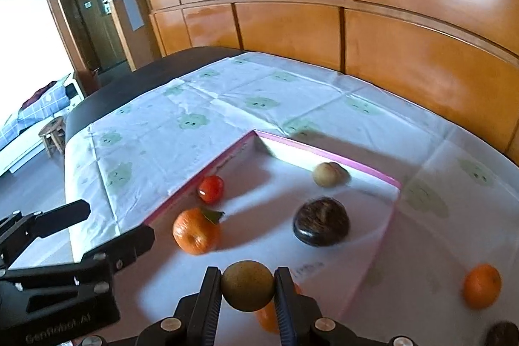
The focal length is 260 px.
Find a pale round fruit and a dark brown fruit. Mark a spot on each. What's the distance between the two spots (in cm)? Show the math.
Pale round fruit: at (329, 175), depth: about 25.2 cm
Dark brown fruit: at (322, 227), depth: about 20.7 cm
Gap across the image: about 5.3 cm
Depth gap = 25.2 - 20.7 = 4.5 cm
Straight-line distance = sqrt(gap across the image^2 + depth gap^2) = sqrt(5.3^2 + 4.5^2) = 7.0 cm
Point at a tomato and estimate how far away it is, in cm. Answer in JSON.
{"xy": [211, 189], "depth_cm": 26.2}
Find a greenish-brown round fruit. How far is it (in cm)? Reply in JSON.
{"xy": [247, 285], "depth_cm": 10.7}
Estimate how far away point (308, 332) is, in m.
0.07
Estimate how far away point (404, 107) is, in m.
0.35
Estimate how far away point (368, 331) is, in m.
0.17
